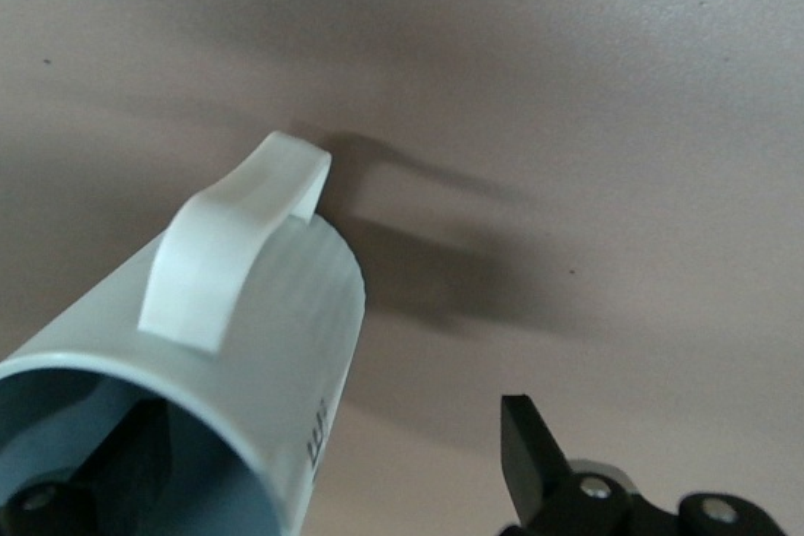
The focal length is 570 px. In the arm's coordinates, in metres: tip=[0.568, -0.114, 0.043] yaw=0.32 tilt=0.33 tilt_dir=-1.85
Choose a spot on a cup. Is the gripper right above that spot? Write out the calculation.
Cup: at (254, 314)
Spot straight below the gripper: (337, 405)
Offset right in the image ≈ -0.017 m
Offset up in the image ≈ 0.038 m
Image right, in the arm's axes = (cos(yaw), sin(yaw)) = (cos(0.32), sin(0.32)) = (0.949, 0.315)
Image up, in the arm's axes = (-sin(yaw), cos(yaw)) = (-0.315, 0.949)
Move = offset right × image right + offset up × image up = -0.017 × (0.949, 0.315) + 0.038 × (-0.315, 0.949) = (-0.028, 0.031) m
Goal = tip + move = (0.568, -0.114) + (-0.028, 0.031) = (0.540, -0.083) m
Distance to move = √((-0.028)² + 0.031²) = 0.042 m
Lined up (within 0.02 m)? 0.042 ≥ 0.02, so no
